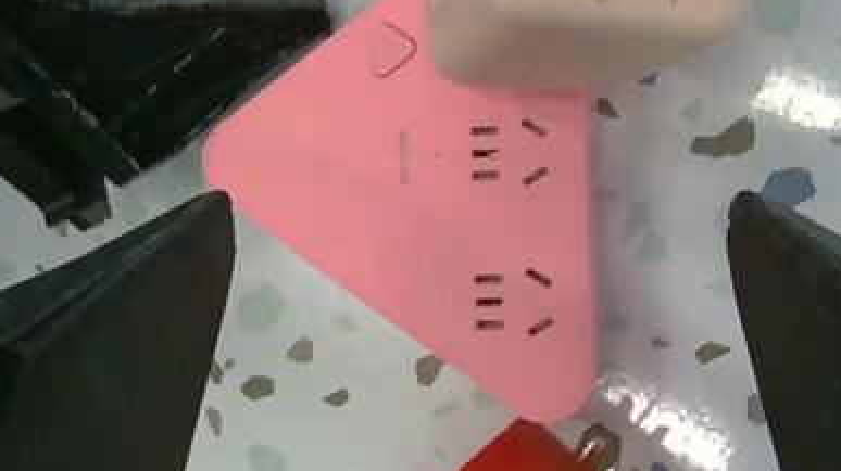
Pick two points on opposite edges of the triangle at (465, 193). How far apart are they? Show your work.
Physical size ~ 10.8 cm
Edge pixels: (296, 65), (594, 291)
Size in pixels = sqrt((594 - 296)**2 + (291 - 65)**2) = 374 px
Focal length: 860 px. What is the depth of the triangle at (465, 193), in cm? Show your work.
Distance = focal length * physical size / size in pixels = 860 * 10.8 / 374 = 24.8 cm
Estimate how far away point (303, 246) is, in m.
0.250
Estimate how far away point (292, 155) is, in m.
0.253
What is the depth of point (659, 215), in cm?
25.8
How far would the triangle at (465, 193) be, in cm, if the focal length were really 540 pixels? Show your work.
Distance = focal length * physical size / size in pixels = 540 * 10.8 / 374 = 15.6 cm
